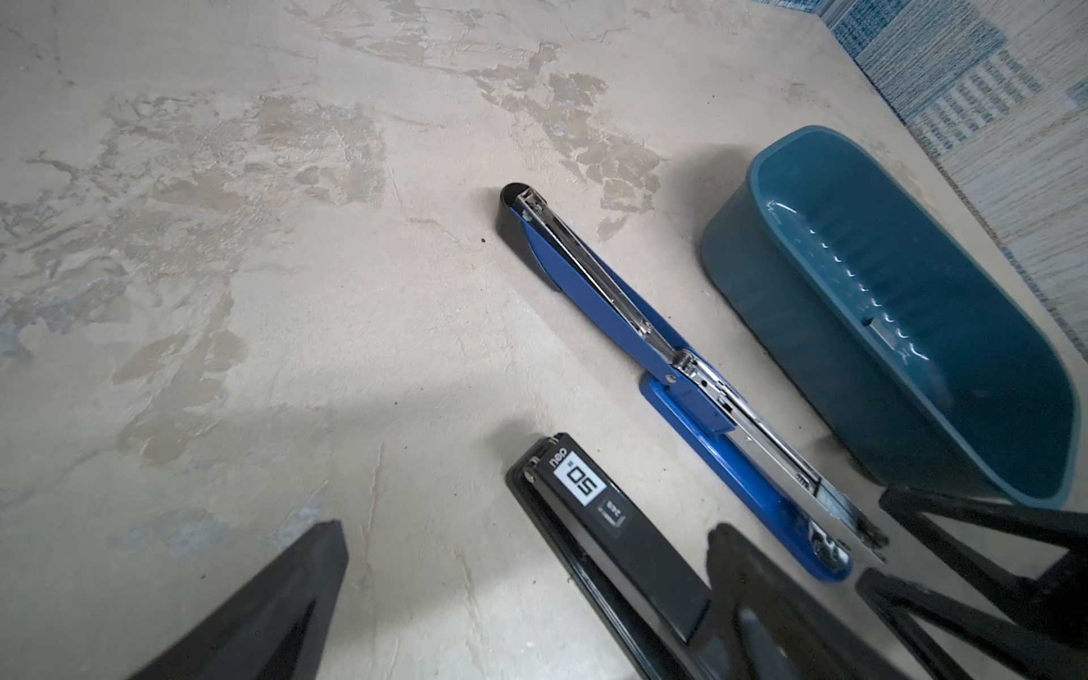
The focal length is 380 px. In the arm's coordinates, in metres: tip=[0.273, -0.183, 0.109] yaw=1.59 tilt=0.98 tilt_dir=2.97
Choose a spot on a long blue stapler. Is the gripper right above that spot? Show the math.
Long blue stapler: at (806, 513)
Spot straight below the gripper: (462, 547)
Offset right in the picture: about 0.188 m
Offset up in the picture: about 0.014 m
Picture right, in the arm's axes = (cos(yaw), sin(yaw)) = (cos(1.59), sin(1.59)) = (-0.019, 1.000)
Picture up, in the arm's axes = (-sin(yaw), cos(yaw)) = (-1.000, -0.019)
Move = offset right * picture right + offset up * picture up = 0.188 * (-0.019, 1.000) + 0.014 * (-1.000, -0.019) = (-0.018, 0.188) m
Target = tip + move = (0.273, -0.183) + (-0.018, 0.188) = (0.255, 0.005) m
Length of the move = sqrt((-0.018)^2 + 0.188^2) = 0.189 m
Lined up (within 0.02 m)? 0.189 >= 0.02, so no
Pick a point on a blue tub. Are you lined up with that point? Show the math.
Blue tub: at (916, 357)
Spot straight below the gripper: (462, 547)
Offset right in the picture: about 0.367 m
Offset up in the picture: about 0.127 m
Picture right, in the arm's axes = (cos(yaw), sin(yaw)) = (cos(1.59), sin(1.59)) = (-0.019, 1.000)
Picture up, in the arm's axes = (-sin(yaw), cos(yaw)) = (-1.000, -0.019)
Move = offset right * picture right + offset up * picture up = 0.367 * (-0.019, 1.000) + 0.127 * (-1.000, -0.019) = (-0.134, 0.365) m
Target = tip + move = (0.273, -0.183) + (-0.134, 0.365) = (0.139, 0.182) m
Length of the move = sqrt((-0.134)^2 + 0.365^2) = 0.389 m
Lined up (within 0.02 m)? 0.389 >= 0.02, so no
